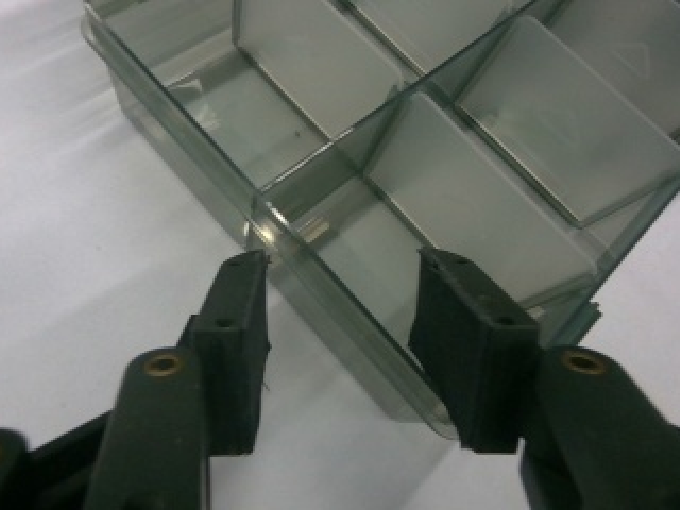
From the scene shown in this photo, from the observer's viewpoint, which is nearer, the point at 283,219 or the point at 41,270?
the point at 283,219

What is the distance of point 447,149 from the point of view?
0.389 feet

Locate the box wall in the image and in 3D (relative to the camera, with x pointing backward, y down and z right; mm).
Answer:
(324, 277), at (-93, 4, -3)

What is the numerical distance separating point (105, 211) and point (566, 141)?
0.14 m

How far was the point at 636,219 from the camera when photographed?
12.5 centimetres

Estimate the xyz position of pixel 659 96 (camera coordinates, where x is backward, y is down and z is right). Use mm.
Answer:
(-165, -54, 109)

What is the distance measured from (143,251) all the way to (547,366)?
0.346 feet

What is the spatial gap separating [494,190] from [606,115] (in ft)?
0.15

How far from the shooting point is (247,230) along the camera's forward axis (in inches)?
4.74

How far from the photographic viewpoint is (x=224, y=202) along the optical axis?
0.406 ft

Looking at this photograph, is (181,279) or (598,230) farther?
(598,230)

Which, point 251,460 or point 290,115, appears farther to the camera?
point 290,115

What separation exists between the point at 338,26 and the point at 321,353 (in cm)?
8.8

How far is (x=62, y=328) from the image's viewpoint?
11.5 centimetres

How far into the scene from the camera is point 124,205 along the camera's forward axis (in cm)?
13.0

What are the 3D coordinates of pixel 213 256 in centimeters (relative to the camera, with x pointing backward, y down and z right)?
(-13.1, 0.0, -3.7)

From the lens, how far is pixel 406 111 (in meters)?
0.12

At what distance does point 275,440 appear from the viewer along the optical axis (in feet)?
0.39
